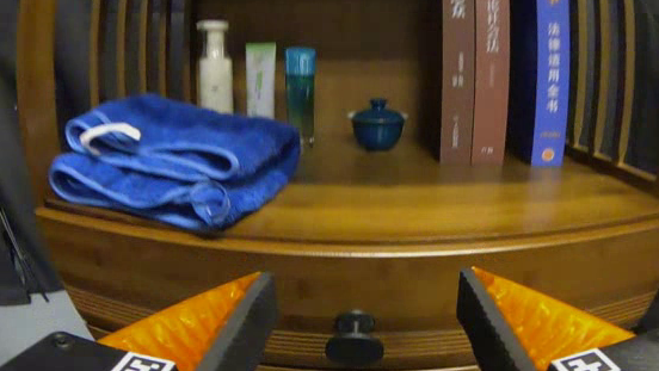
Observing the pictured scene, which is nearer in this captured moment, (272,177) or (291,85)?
(272,177)

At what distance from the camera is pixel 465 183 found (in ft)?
1.16

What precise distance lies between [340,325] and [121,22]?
15.52 inches

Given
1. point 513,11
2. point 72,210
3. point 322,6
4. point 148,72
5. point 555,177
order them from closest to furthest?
point 72,210 → point 555,177 → point 513,11 → point 148,72 → point 322,6

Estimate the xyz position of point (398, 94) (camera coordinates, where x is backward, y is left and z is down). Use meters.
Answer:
(-0.548, -0.100, -0.150)

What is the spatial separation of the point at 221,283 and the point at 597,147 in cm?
40.0

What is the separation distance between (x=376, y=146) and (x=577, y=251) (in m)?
0.29

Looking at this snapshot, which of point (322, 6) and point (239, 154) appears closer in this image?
point (239, 154)

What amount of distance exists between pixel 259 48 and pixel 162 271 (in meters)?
0.34

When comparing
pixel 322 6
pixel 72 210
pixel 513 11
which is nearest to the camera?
pixel 72 210

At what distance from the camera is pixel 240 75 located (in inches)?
20.68

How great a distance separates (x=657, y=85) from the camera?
2.009ft

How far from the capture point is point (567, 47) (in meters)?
0.33

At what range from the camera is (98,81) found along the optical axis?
1.080 feet

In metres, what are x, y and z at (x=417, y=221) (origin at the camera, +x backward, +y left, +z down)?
(-0.278, -0.062, 0.031)

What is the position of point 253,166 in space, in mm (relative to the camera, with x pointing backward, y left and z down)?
(-284, 56, -15)

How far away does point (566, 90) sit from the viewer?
35.2 centimetres

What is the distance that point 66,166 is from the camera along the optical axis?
0.26m

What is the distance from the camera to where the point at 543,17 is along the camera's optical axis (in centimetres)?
32.9

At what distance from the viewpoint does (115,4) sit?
1.123 feet

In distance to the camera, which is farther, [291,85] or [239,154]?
[291,85]

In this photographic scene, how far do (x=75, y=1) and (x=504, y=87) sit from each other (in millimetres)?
1075

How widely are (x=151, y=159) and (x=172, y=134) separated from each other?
4.3cm
